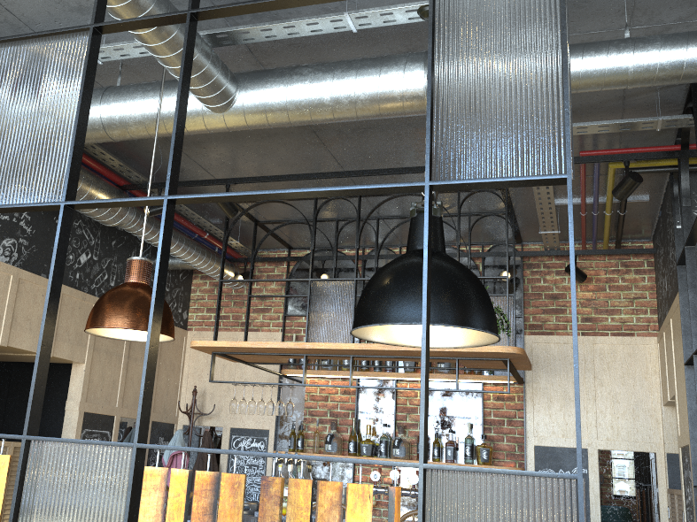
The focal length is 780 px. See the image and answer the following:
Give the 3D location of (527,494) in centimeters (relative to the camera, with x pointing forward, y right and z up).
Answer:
(171, 38, -49)

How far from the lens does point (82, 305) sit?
588 cm

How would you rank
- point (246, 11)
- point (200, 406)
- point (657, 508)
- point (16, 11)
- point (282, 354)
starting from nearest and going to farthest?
1. point (246, 11)
2. point (16, 11)
3. point (282, 354)
4. point (657, 508)
5. point (200, 406)

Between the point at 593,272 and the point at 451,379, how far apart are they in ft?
4.82

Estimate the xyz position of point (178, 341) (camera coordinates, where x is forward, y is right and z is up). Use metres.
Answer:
(7.33, -1.61, -0.76)

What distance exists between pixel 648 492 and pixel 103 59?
501cm

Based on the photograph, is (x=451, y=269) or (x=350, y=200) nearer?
(x=451, y=269)

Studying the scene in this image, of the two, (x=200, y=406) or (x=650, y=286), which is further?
(x=200, y=406)

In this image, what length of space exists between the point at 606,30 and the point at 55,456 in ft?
9.37

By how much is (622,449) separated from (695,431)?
1728mm

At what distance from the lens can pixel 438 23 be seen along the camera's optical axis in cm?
205

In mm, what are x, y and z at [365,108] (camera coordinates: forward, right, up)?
(3413, 72, 672)

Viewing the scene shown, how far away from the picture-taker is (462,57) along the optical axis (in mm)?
2009

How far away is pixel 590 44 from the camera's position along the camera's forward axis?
10.4 ft

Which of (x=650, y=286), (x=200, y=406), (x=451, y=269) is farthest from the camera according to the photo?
(x=200, y=406)

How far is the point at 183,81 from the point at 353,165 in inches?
120

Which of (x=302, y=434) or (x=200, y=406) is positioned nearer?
(x=302, y=434)

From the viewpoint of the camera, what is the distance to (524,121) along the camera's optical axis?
1921mm

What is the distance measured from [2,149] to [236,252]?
4.89 meters

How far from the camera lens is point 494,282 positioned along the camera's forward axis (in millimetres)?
6826

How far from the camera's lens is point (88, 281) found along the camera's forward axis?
5960 mm

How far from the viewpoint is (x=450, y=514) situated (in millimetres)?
1744

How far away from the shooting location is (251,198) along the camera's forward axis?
2092 mm
